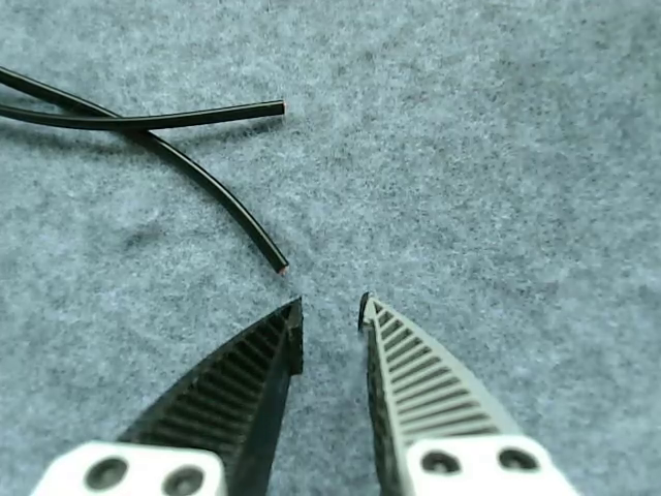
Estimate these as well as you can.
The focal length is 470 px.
Prompt: Estimate depth: pixel 139,386.
Response: The camera sees pixel 139,386 at a depth of 5.3in.

Prompt: which is deeper pixel 544,464 or pixel 296,24
Response: Of the two, pixel 544,464 and pixel 296,24, the farther is pixel 296,24.

Prompt: Quick one: depth of pixel 344,370?
Response: Looking through the camera, pixel 344,370 is about 5.3in away.

Prompt: Distance from pixel 441,198 to pixel 183,264?
Response: Measured point to point, pixel 183,264 and pixel 441,198 are 3.1in apart.

Prompt: Let me know the depth of pixel 441,198.
Response: From the viewpoint of this photo, pixel 441,198 is 5.4in away.

Prompt: From pixel 335,393, how far is pixel 344,370?
Response: The segment joining pixel 335,393 and pixel 344,370 has a length of 0.3in.

Prompt: How far off is pixel 183,264 from whoever took this picture?
Response: Measured from the camera, pixel 183,264 is 5.4in away.

Prompt: How far away from the viewer does pixel 335,393 sit?
Response: The z-distance from the camera to pixel 335,393 is 5.3in.

